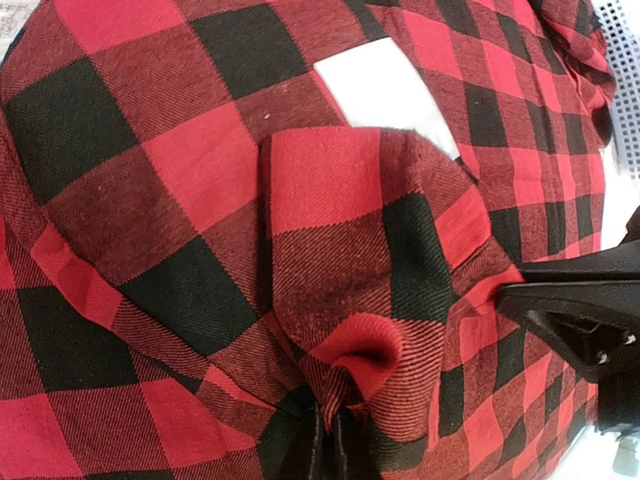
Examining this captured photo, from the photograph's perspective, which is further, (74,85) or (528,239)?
(528,239)

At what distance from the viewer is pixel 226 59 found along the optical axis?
10.8 cm

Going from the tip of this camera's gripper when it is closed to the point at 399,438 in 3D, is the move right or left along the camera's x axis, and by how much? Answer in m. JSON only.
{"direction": "right", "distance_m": 0.018}

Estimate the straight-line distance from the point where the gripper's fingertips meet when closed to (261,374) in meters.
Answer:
0.035

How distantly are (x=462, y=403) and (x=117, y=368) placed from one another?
0.176 meters

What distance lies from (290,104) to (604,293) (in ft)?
0.481

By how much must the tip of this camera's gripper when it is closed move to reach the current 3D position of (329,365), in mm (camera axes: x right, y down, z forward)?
(0, -19, 1)

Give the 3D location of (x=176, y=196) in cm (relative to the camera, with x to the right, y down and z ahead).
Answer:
(-4.8, -1.6, 10.0)

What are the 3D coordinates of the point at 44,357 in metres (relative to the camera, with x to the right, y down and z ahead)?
(-0.101, 0.040, 0.087)

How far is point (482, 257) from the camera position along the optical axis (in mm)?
120

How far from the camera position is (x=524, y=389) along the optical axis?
0.695 feet

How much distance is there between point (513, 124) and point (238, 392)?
0.231m

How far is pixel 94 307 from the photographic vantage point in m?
0.089

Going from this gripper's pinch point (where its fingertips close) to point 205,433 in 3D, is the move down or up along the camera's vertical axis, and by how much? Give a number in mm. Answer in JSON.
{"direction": "down", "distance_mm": 20}

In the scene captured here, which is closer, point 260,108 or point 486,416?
point 260,108

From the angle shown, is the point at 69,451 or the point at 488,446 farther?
the point at 488,446

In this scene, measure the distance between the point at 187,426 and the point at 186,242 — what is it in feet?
0.234

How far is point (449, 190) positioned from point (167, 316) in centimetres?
10.4

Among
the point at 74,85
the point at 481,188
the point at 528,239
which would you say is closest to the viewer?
the point at 74,85

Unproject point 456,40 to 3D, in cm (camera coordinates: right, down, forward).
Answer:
(8.2, -13.0, 17.5)

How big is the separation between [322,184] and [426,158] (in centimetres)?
3.6

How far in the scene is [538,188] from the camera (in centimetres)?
21.4

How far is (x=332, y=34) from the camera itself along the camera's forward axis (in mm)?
131

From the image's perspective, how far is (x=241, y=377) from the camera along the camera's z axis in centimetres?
11.2

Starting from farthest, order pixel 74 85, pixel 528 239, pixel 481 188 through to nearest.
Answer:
pixel 528 239
pixel 481 188
pixel 74 85

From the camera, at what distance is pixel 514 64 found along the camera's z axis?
20.7cm

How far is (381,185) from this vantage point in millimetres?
106
